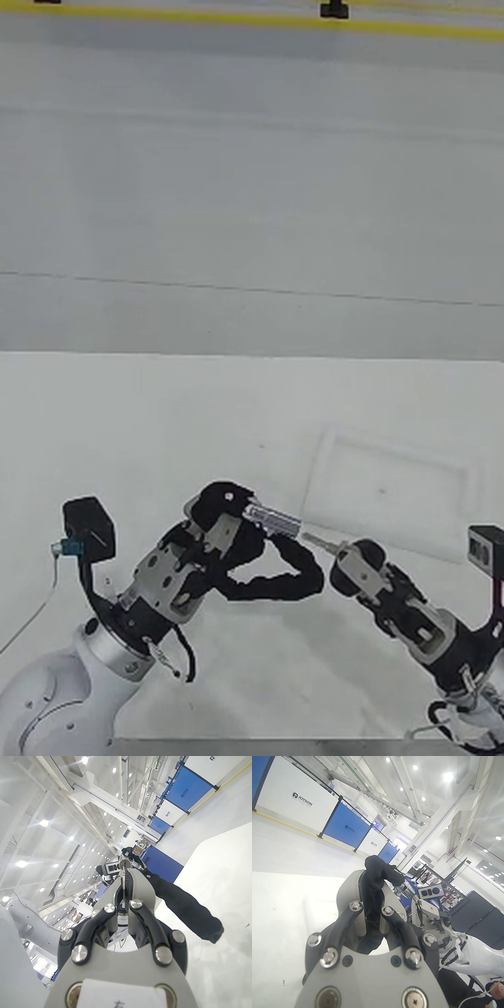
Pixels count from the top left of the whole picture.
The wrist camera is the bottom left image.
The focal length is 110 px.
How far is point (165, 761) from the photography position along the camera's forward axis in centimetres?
385.3

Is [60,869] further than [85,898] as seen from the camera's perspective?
No

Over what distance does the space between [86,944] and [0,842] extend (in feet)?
12.09

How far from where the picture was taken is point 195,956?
0.33 metres

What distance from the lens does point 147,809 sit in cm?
578.0

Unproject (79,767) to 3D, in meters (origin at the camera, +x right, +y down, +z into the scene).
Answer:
(-1.261, -3.152, 2.768)

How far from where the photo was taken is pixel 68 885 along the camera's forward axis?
5839mm

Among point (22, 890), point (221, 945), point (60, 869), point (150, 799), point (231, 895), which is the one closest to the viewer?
point (221, 945)

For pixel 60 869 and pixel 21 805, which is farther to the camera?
pixel 60 869

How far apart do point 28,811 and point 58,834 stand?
1.22 metres

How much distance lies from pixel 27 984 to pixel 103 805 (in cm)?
437.8

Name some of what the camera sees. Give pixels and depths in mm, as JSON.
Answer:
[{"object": "flat silver key", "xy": [124, 881], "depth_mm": 115}]

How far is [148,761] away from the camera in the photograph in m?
4.34

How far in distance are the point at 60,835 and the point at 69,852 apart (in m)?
0.94

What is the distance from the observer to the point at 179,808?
406.2cm

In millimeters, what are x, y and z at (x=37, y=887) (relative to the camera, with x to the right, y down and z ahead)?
(-3304, 225, 4047)

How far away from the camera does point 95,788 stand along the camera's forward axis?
3222mm

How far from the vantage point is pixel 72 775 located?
8.999ft
